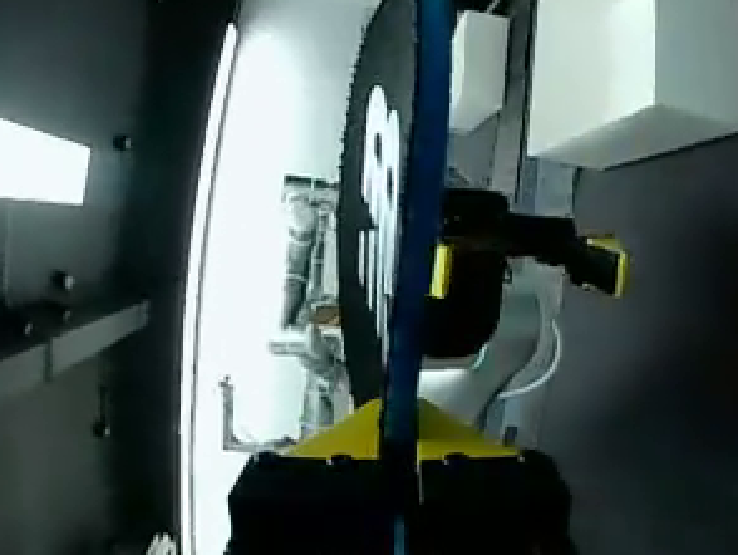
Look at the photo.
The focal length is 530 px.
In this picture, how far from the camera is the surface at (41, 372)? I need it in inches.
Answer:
Estimated at 113.0 in.
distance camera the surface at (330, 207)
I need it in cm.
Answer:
The depth is 176.6 cm.
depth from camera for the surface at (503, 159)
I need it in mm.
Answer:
I'd estimate 1436 mm.
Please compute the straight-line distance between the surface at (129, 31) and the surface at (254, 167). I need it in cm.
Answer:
It's about 177.2 cm.
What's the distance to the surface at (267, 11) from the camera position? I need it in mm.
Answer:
It's 4716 mm away.
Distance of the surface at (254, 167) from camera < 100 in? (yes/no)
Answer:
No.
